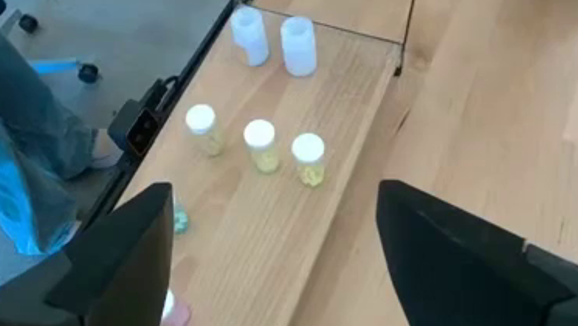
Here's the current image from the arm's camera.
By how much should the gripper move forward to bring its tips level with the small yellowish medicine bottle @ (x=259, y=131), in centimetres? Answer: 30.6
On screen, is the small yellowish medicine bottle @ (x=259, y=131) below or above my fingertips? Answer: above
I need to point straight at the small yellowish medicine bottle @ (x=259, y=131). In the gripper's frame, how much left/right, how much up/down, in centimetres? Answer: 1.0 right / 10.6 down
